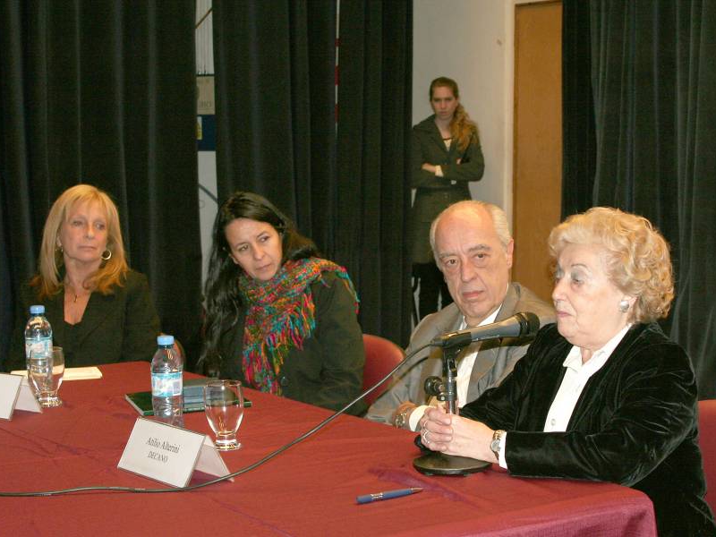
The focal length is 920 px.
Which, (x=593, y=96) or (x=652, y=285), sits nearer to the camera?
(x=652, y=285)

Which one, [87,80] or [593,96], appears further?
[593,96]

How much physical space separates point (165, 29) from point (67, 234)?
5.63 ft

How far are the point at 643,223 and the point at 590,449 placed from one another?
577 millimetres

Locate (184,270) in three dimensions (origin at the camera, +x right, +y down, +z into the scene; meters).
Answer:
(-0.93, 0.01, 4.98)

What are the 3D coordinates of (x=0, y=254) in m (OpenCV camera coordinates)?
(-1.67, -0.06, 4.32)

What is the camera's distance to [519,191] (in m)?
6.31

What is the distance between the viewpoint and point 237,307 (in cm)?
328

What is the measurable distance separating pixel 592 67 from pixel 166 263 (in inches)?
107

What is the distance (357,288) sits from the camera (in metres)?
5.93

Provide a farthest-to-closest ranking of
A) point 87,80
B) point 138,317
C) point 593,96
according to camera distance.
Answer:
point 593,96, point 87,80, point 138,317

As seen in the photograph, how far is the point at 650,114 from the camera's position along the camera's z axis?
16.5 ft

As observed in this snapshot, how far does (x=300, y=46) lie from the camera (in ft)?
17.8

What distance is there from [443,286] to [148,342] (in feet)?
10.0

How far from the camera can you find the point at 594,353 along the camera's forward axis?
199 cm

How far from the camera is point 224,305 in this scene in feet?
10.8

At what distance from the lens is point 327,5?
5540mm

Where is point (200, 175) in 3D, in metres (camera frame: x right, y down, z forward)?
(-0.93, -0.55, 5.44)

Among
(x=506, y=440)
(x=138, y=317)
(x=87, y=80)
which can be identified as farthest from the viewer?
(x=87, y=80)

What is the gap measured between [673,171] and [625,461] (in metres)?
3.60

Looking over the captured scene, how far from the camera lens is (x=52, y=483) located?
177 cm

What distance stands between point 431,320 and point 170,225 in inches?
96.0

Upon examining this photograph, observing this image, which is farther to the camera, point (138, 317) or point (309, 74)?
point (309, 74)
